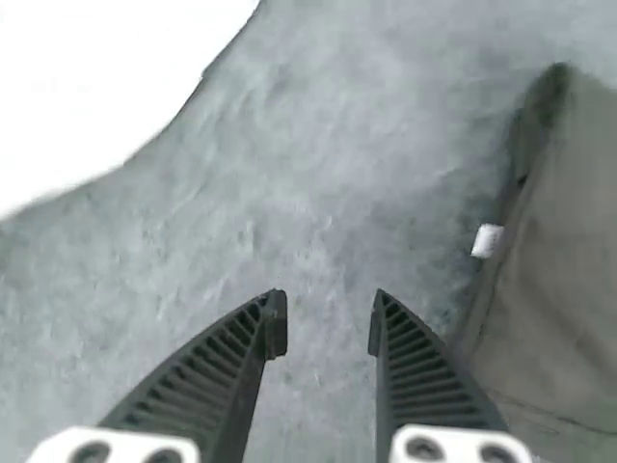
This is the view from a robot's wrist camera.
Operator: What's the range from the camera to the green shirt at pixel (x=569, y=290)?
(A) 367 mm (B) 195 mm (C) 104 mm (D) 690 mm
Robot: B
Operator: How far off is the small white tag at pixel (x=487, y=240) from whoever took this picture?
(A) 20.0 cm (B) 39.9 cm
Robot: A
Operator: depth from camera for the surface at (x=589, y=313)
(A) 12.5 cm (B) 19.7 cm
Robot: B
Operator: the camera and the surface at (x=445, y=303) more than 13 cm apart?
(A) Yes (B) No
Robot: A
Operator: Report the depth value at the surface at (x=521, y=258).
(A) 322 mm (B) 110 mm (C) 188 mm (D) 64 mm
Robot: C
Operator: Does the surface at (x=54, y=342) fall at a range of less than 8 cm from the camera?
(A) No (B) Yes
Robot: A
